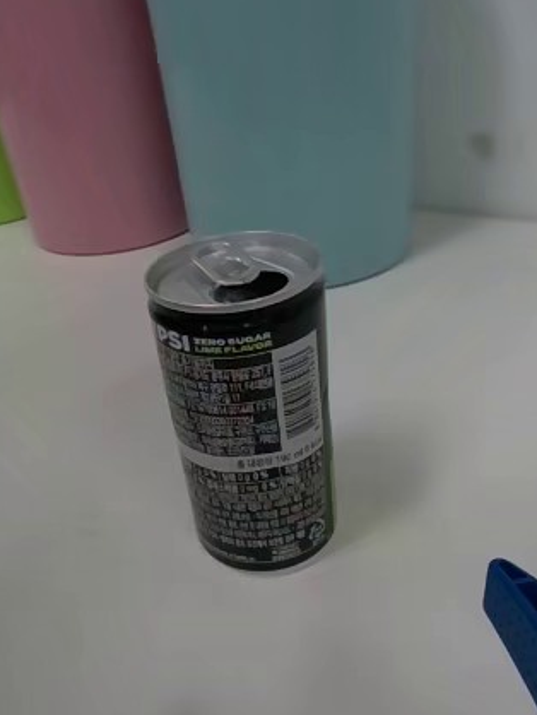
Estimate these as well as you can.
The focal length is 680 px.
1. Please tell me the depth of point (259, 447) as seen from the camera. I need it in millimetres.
201
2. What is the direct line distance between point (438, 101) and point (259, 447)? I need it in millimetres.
361
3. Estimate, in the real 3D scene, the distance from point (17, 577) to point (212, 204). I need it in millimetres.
250
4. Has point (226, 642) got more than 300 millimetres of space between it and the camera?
no
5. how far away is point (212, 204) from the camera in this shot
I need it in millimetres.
408
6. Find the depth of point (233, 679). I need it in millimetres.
193
